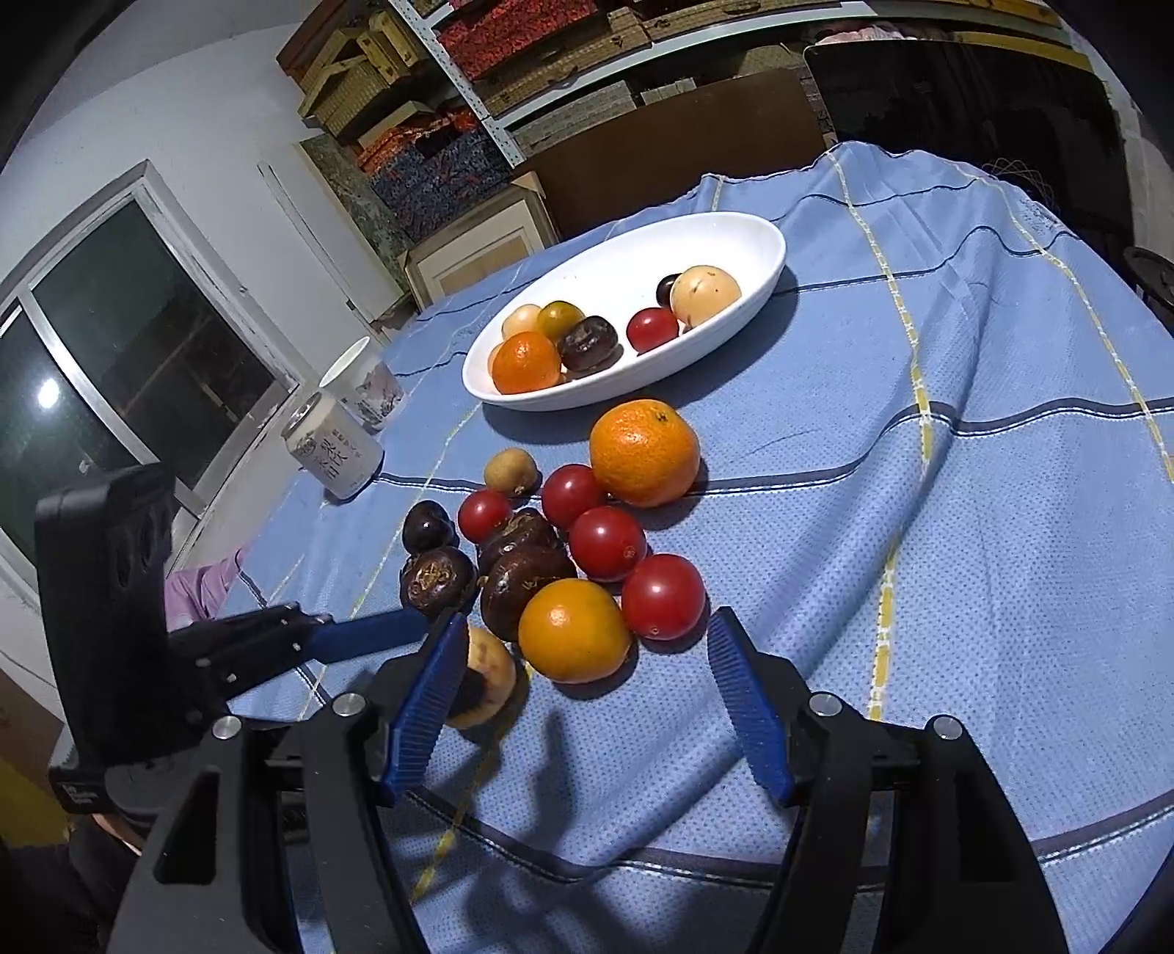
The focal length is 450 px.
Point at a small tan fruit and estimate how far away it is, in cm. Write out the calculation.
Location: (509, 470)
Edge pixels: (503, 494), (525, 451)
Size in the image = √((525 − 503)² + (494 − 451)²) = 48 px
Physical size ≈ 2.6 cm
Distance from the camera = focal length × physical size ÷ size in the image = 450 × 2.6 ÷ 48 = 24.4 cm
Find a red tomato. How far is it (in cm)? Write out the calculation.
Location: (664, 596)
Edge pixels: (659, 641), (668, 554)
Size in the image = √((668 − 659)² + (641 − 554)²) = 87 px
Physical size ≈ 3.0 cm
Distance from the camera = focal length × physical size ÷ size in the image = 450 × 3.0 ÷ 87 = 15.5 cm
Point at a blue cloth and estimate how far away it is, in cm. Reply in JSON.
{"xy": [954, 514], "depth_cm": 12.5}
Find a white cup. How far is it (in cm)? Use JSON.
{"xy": [364, 386], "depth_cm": 40.7}
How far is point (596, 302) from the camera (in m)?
0.366
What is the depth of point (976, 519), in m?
0.118
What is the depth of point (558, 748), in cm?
14.9
